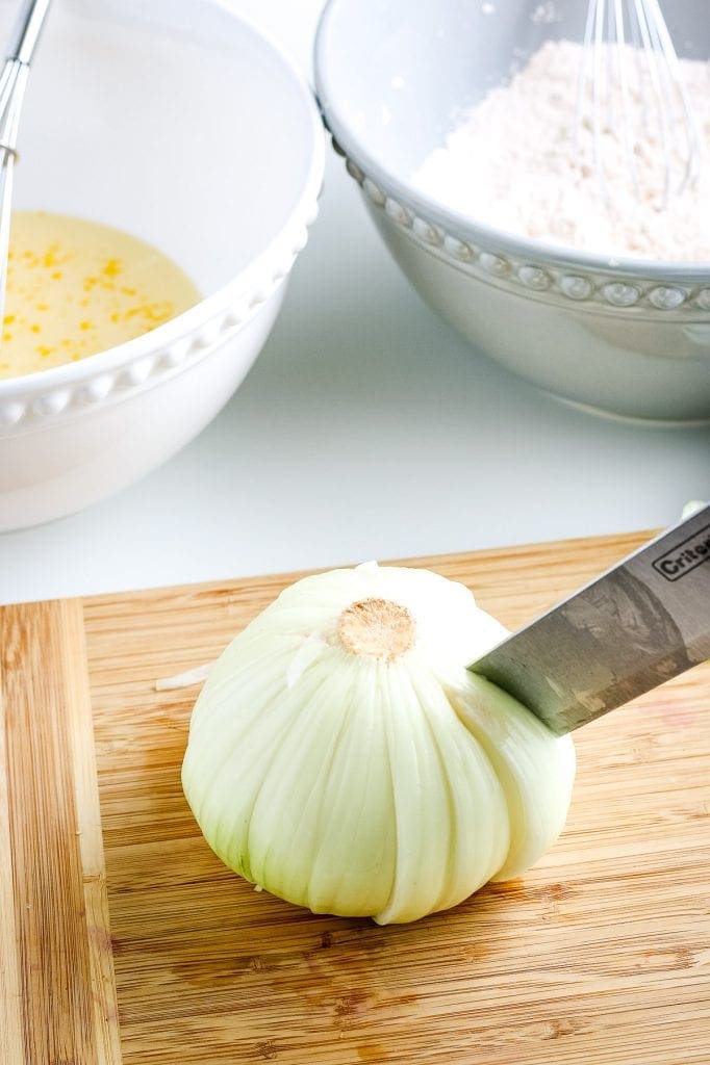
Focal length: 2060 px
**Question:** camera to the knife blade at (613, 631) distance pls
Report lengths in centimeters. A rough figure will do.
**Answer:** ~52cm.

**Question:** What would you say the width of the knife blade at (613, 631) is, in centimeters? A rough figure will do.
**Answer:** ~3cm.

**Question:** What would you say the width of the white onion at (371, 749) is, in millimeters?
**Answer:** ~99mm.

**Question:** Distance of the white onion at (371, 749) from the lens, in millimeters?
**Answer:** ~526mm.

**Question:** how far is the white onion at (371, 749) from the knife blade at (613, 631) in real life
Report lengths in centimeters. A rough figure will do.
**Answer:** ~7cm.

